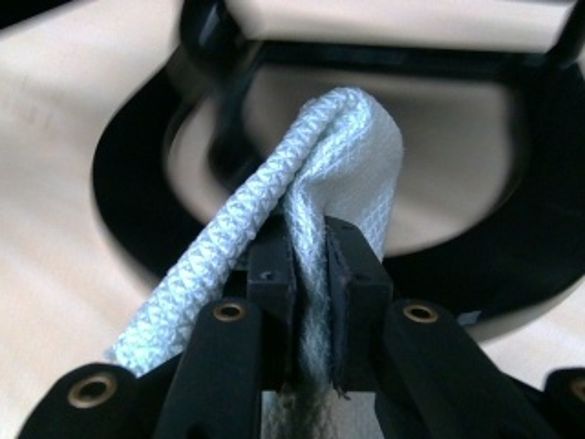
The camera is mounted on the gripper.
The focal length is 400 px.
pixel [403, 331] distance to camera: 6 cm
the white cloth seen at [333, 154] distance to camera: 11 cm
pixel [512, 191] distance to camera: 19 cm
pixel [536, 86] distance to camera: 24 cm
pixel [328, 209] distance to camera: 11 cm
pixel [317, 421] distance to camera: 8 cm
